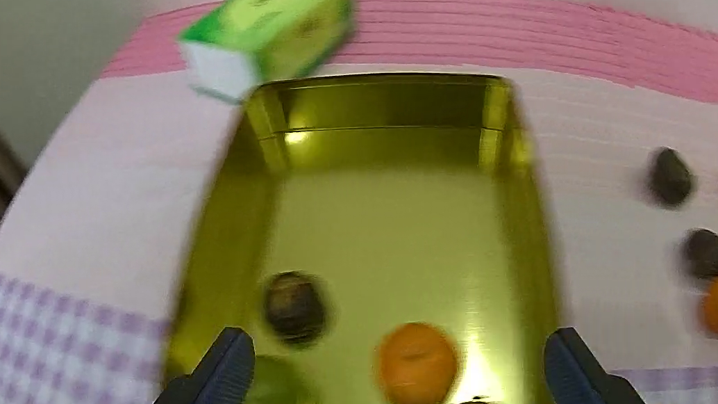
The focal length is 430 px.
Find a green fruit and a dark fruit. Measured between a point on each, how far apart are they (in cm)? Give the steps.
Green fruit: pixel (278, 396), depth ≈ 17.5 cm
Dark fruit: pixel (296, 306), depth ≈ 20.7 cm
Offset in the image plane ≈ 3.5 cm
Depth offset = 20.7 − 17.5 = 3.2 cm
Total distance = √(offset in the image plane² + depth offset²) = √(3.5² + 3.2²) = 4.7 cm
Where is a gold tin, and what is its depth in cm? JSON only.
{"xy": [388, 190], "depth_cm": 27.2}
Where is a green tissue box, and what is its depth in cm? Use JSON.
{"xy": [277, 34], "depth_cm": 29.1}
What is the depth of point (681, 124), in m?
0.302
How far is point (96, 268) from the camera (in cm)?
24.7
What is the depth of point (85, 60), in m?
0.539
